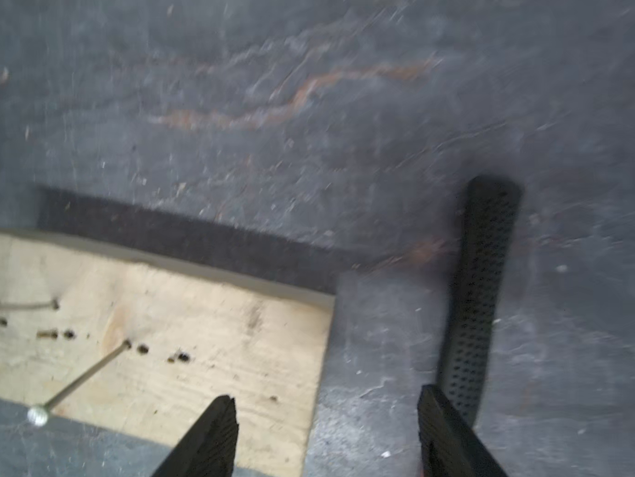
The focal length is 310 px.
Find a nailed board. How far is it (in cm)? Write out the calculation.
Position in the image: (250, 328)
Endpoints: (2, 315), (317, 389)
Size in the image = √((317 - 2)² + (389 - 315)²) = 324 px
Actual size ≈ 17.0 cm
Distance = focal length · actual size / size in the image = 310 · 17.0 / 324 = 16.3 cm
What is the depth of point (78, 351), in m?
0.158
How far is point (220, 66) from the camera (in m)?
0.192
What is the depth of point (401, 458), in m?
0.183
